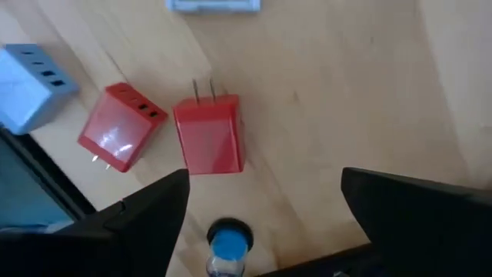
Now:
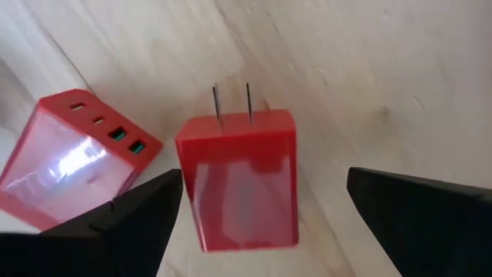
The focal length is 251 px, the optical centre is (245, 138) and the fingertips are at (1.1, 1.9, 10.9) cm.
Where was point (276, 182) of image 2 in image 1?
[226, 133]
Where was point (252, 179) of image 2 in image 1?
[213, 131]
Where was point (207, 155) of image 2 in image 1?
[188, 117]
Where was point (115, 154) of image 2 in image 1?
[142, 117]
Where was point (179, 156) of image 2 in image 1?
[175, 119]
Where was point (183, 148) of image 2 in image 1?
[177, 114]
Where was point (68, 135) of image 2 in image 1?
[119, 107]
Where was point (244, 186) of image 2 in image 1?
[210, 135]
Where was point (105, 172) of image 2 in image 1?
[138, 127]
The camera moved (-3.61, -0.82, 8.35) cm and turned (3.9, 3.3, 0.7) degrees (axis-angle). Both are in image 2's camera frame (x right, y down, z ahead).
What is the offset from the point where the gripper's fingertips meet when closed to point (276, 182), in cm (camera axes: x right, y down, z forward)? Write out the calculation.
In image 1: (226, 133)
Lens distortion: small
With the camera's turn undone = (226, 133) rotated by (-3.9, -3.3, -0.7) degrees = (211, 150)
Disparity in x = 211 − 276 = -65 px
Pixels from centre = 211 − 245 = -34 px
Depth = (focal length × move right − pixels from centre × move ahead) / disparity = (251 × (-3.61) − (-34) × 8.35) / (-65) = (-906.11 − (-283.9)) / (-65) = -622.21 / (-65) = 9.6 cm
Right of the camera = (x − centre x) × depth / focal length = (276 − 245) × 9.6 / 251 = 1.2 cm
Down from the camera = (y − centre y) × depth / focal length = (182 − 138) × 9.6 / 251 = 1.7 cm
Offset = (right, down, depth) − fingertips = (1.2, 1.7, 9.6) − (1.1, 1.9, 10.9) = (0.1, -0.2, -1.3) cm
Between the fingers? yes
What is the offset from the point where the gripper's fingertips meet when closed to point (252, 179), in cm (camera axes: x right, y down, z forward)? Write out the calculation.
In image 1: (213, 131)
Lens distortion: small
With the camera's turn undone = (213, 131) rotated by (-3.9, -3.3, -0.7) degrees = (198, 149)
Disparity in x = 198 − 252 = -54 px
Pixels from centre = 198 − 245 = -47 px
Depth = (focal length × move right − pixels from centre × move ahead) / disparity = (251 × (-3.61) − (-47) × 8.35) / (-54) = (-906.11 − (-392.45)) / (-54) = -513.66 / (-54) = 9.5 cm
Right of the camera = (x − centre x) × depth / focal length = (252 − 245) × 9.5 / 251 = 0.3 cm
Down from the camera = (y − centre y) × depth / focal length = (179 − 138) × 9.5 / 251 = 1.6 cm
Offset = (right, down, depth) − fingertips = (0.3, 1.6, 9.5) − (1.1, 1.9, 10.9) = (-0.8, -0.3, -1.4) cm
Between the fingers? yes
